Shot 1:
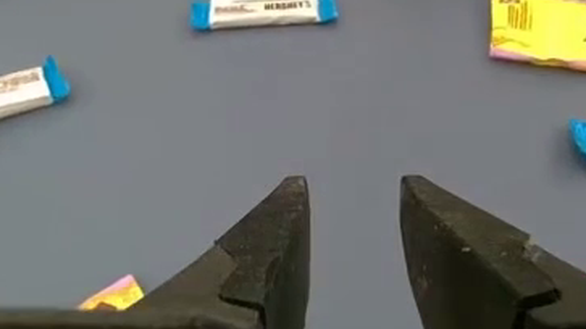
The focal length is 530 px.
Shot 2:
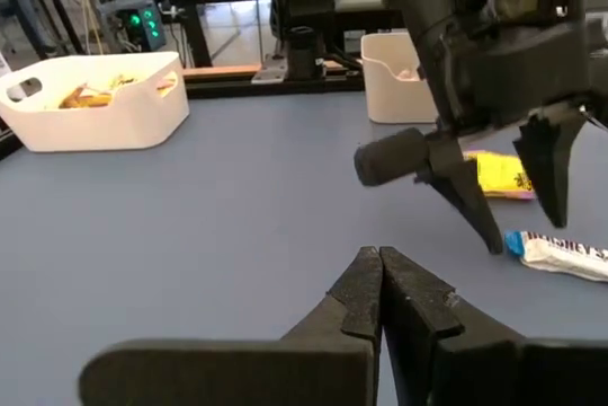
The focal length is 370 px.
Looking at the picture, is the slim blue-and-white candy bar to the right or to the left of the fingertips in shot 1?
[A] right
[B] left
[B] left
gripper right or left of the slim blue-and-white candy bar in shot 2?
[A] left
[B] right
[A] left
